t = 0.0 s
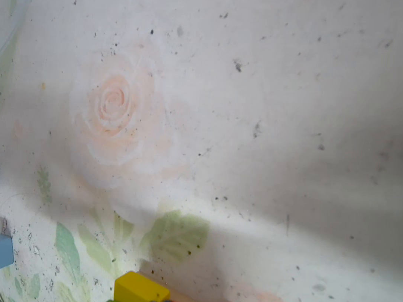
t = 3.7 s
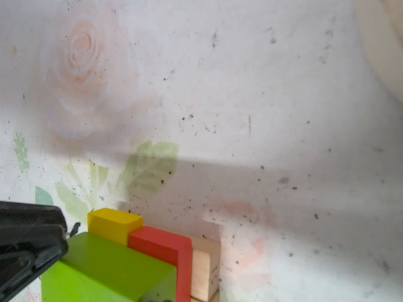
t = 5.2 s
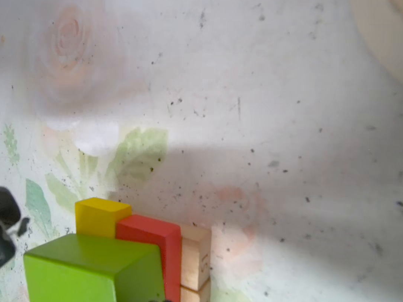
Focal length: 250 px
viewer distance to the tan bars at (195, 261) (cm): 11.7
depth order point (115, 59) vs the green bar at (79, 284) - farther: point (115, 59)
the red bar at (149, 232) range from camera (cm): 10.9
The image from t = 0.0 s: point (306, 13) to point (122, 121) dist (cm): 11.2
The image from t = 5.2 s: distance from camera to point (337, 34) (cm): 10.5
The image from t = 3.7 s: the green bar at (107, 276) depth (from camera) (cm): 9.7
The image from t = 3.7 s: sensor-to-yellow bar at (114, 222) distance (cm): 12.5
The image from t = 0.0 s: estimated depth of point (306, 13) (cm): 11.7
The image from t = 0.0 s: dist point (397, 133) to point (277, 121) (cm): 4.1
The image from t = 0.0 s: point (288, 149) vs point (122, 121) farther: point (122, 121)
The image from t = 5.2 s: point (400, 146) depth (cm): 9.9
